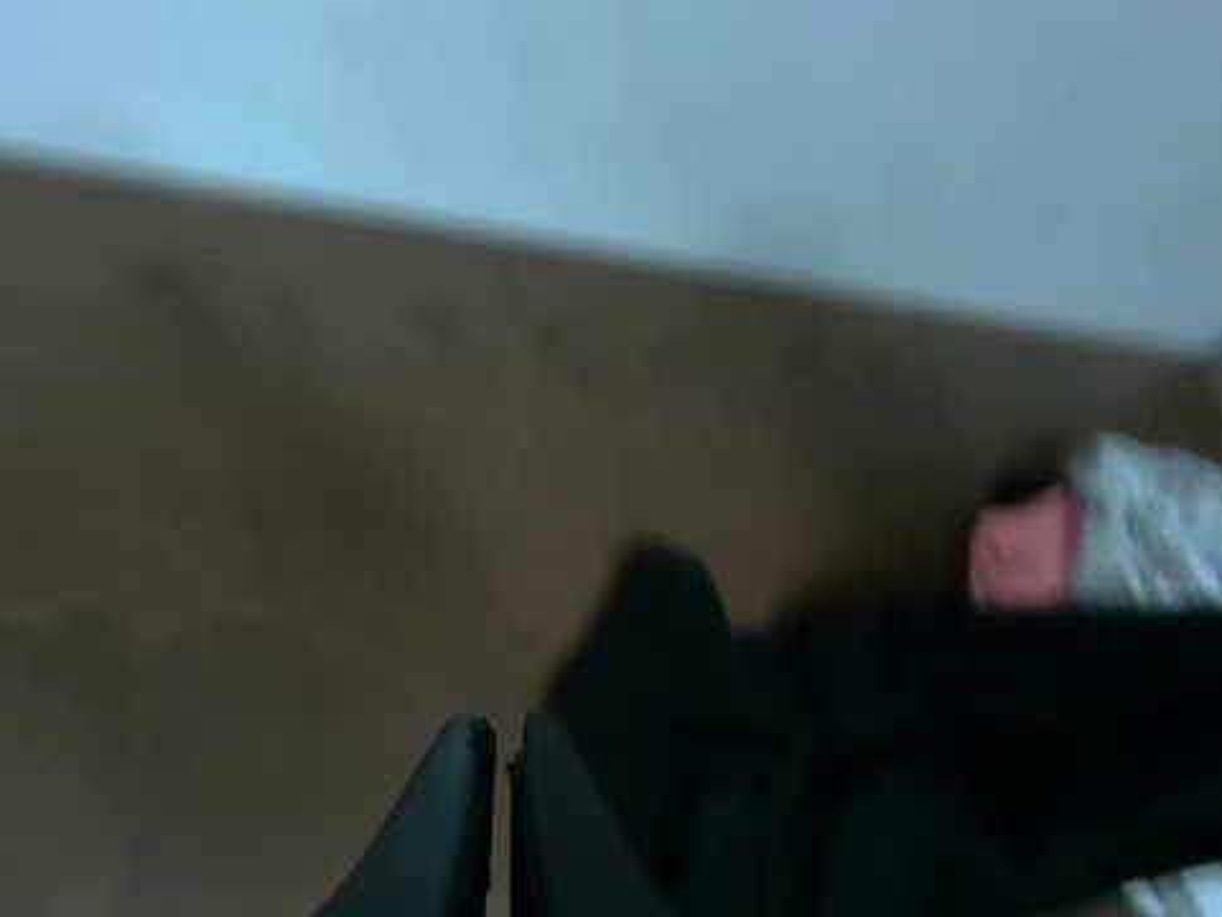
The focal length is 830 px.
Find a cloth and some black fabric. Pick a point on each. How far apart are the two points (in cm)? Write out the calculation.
Cloth: at (1027, 533), depth ≈ 64.1 cm
Black fabric: at (889, 765), depth ≈ 48.4 cm
Difference in the image plane ≈ 22.0 cm
Depth difference = 64.1 − 48.4 = 15.7 cm
Total distance = √(difference in the image plane² + depth difference²) = √(22.0² + 15.7²) = 27.0 cm
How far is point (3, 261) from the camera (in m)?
0.55
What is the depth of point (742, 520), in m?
0.62
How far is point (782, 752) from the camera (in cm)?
47.6
